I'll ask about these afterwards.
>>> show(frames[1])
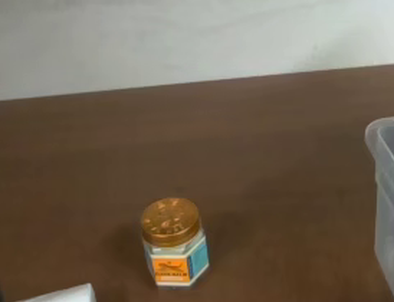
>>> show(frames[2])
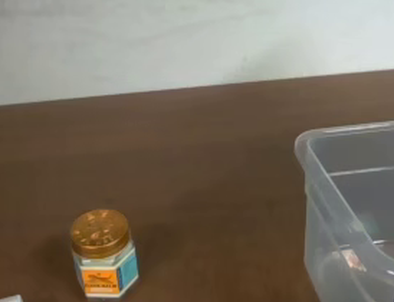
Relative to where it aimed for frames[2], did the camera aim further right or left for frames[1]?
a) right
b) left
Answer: b
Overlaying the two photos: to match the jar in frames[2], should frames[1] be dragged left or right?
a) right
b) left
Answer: b
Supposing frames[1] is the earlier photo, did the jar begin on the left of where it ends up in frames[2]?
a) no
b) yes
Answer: a
